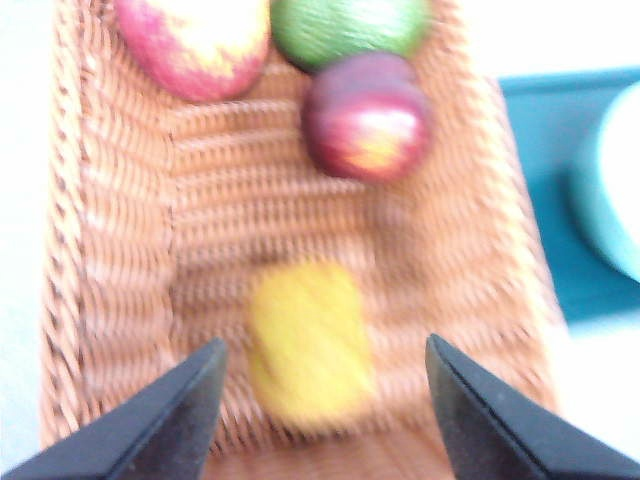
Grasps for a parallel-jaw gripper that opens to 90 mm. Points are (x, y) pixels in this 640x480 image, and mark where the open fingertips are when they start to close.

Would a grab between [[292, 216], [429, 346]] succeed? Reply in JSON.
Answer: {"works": false, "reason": "slips"}

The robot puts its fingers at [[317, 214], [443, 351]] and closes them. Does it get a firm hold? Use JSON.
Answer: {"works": false, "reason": "slips"}

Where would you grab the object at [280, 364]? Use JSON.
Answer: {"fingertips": [[224, 355], [381, 333]]}

